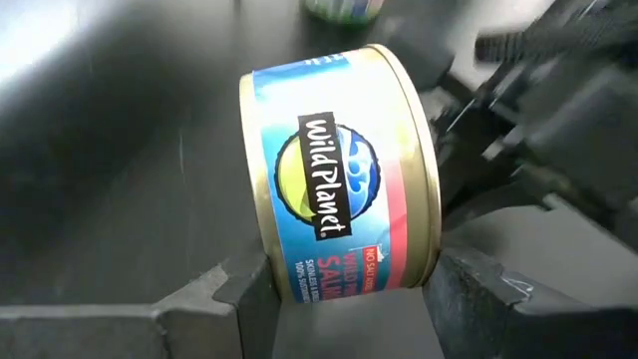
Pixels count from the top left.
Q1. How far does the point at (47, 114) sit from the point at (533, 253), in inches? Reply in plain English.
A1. Measured point to point, the point at (533, 253) and the point at (47, 114) are 15.1in apart.

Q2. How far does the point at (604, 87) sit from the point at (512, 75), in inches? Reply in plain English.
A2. Measured point to point, the point at (512, 75) and the point at (604, 87) are 1.9in apart.

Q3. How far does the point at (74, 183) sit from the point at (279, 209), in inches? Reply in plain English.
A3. Measured point to point, the point at (279, 209) and the point at (74, 183) are 8.4in apart.

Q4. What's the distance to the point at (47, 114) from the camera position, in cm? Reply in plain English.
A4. From the lens, the point at (47, 114) is about 23.5cm away.

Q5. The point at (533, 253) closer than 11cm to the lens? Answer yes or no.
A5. No.

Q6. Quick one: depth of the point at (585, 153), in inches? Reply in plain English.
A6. The point at (585, 153) is at a depth of 4.7in.

